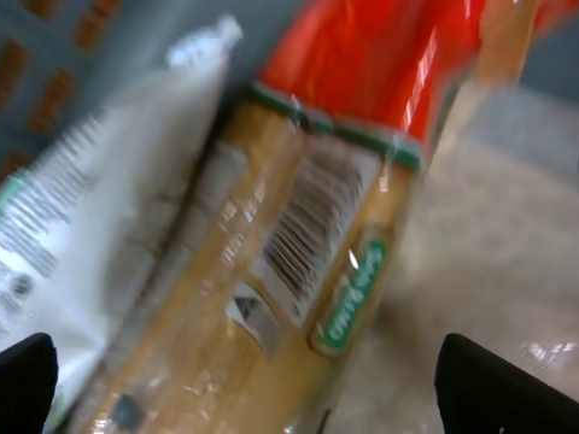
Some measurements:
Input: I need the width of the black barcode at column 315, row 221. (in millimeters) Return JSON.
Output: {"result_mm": 17}
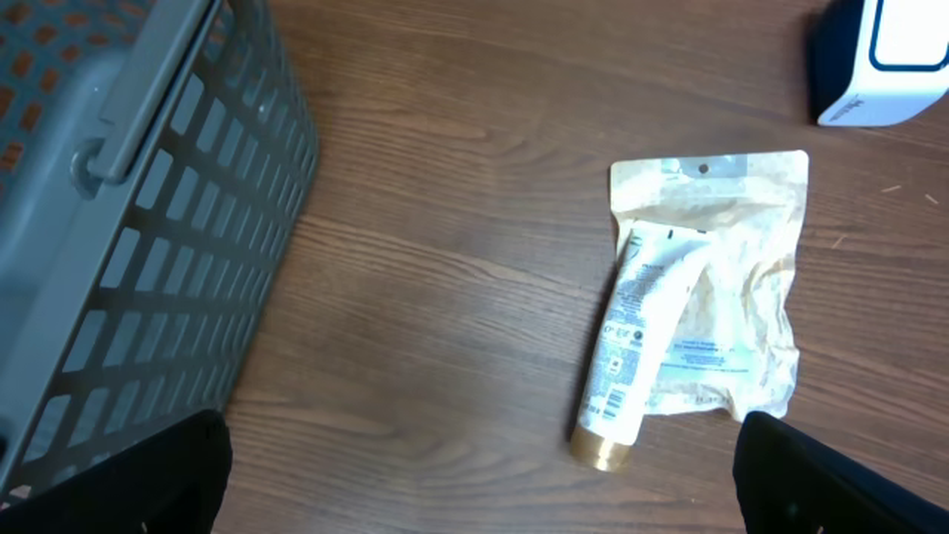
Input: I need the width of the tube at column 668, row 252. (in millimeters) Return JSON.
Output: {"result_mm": 53}
